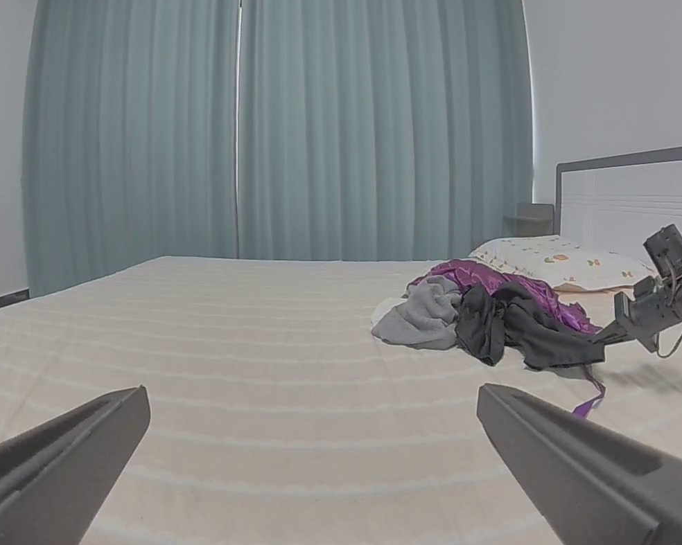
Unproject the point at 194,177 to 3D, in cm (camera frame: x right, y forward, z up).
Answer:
(-83.1, 188.2, 52.7)

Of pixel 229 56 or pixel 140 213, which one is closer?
pixel 229 56

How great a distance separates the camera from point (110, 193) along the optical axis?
190.7 cm

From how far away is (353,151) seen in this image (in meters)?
1.854

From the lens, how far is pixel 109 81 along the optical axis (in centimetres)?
175.5

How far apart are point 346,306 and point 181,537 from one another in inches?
28.90

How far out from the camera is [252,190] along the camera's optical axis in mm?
1900

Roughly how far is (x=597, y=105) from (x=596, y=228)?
1.690ft

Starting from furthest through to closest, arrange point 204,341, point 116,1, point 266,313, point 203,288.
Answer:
point 116,1
point 203,288
point 266,313
point 204,341

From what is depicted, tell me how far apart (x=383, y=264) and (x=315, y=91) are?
100.9 cm

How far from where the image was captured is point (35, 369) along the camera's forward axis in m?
0.496

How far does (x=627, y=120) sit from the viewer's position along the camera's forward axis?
3.503 ft

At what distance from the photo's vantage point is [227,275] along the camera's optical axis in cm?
130.6

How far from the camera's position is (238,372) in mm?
595

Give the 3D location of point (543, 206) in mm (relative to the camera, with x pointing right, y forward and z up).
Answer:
(1068, 1732, 318)

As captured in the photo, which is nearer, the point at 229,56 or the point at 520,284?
the point at 520,284

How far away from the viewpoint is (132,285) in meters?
1.101

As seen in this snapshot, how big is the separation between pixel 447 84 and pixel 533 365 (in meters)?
1.700

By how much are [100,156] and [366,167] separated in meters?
1.634

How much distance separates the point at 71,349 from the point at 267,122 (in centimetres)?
157.7

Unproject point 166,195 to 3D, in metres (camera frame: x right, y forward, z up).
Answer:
(-1.012, 1.906, 0.430)

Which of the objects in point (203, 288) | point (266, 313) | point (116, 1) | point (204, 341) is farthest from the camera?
point (116, 1)

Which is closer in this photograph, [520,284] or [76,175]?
[520,284]
